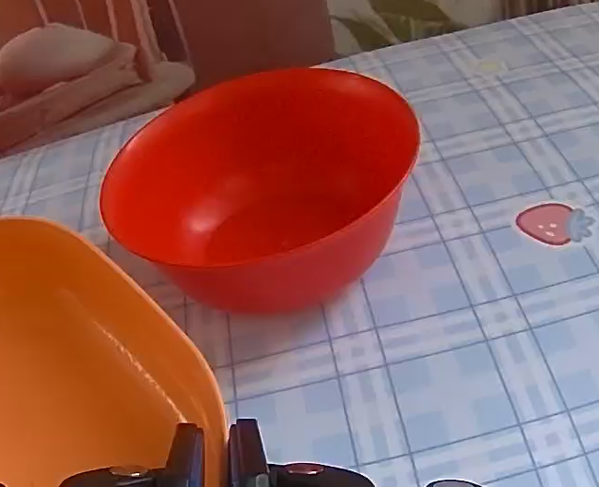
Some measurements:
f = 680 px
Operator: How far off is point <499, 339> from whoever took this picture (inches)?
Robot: 9.0 inches
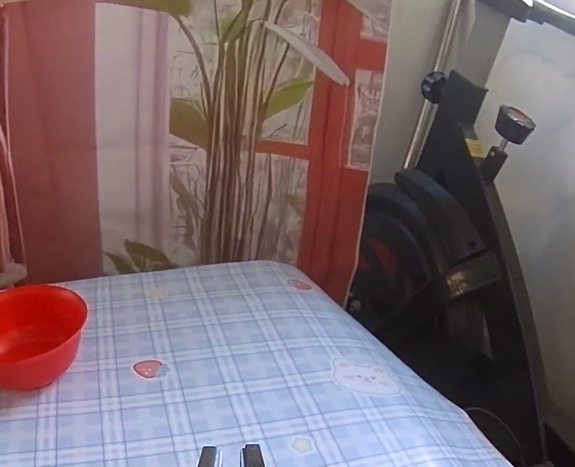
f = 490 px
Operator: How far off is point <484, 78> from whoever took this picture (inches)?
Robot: 26.6 inches
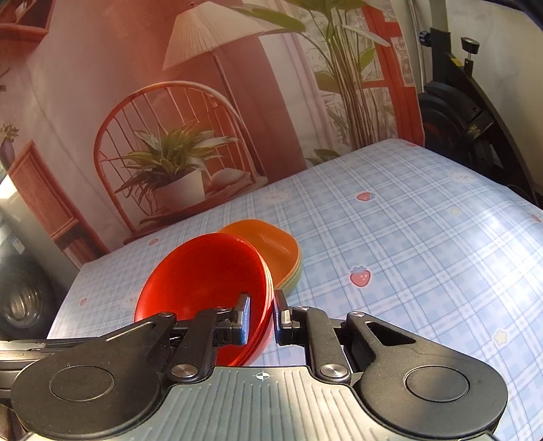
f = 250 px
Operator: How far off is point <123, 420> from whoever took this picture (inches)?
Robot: 1.4 inches
